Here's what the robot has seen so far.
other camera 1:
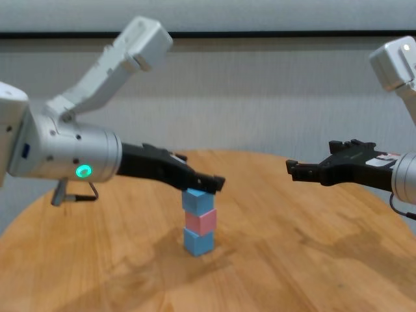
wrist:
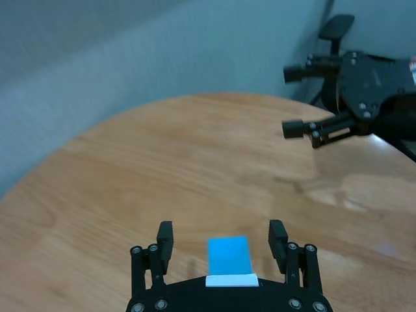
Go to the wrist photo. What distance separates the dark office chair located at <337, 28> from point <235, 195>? 950 millimetres
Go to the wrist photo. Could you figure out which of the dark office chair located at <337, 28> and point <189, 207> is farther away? The dark office chair located at <337, 28>
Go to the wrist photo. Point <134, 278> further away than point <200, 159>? No
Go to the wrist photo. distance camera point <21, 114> 359 millimetres
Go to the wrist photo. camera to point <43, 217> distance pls 332 millimetres
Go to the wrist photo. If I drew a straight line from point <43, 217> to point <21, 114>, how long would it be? 150 millimetres
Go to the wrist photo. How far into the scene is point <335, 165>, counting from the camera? 338 millimetres
